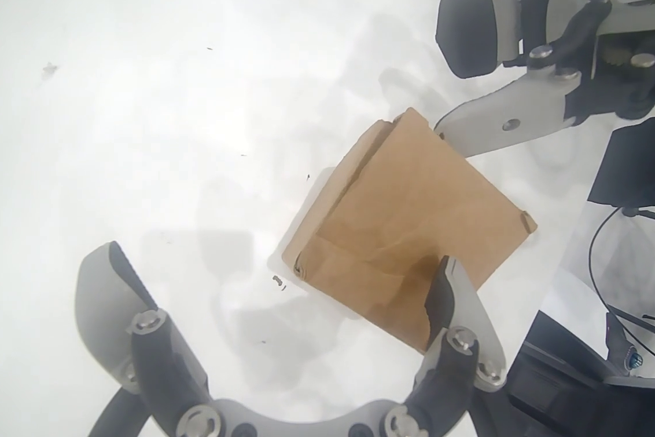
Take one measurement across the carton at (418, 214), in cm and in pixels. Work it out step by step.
True size ~ 8.4 cm
Edges: (339, 301), (467, 161)
Size in pixels = sqrt((467 - 339)**2 + (301 - 161)**2) = 190 px
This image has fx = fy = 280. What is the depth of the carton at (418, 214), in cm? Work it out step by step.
Distance from the camera = focal length * true size / size in pixels = 280 * 8.4 / 190 = 12.4 cm
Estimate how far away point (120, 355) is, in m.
0.073
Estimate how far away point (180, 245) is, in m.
0.188
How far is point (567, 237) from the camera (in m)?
0.239
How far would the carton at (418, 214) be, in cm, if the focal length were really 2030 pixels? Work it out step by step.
Distance from the camera = focal length * true size / size in pixels = 2030 * 8.4 / 190 = 89.7 cm
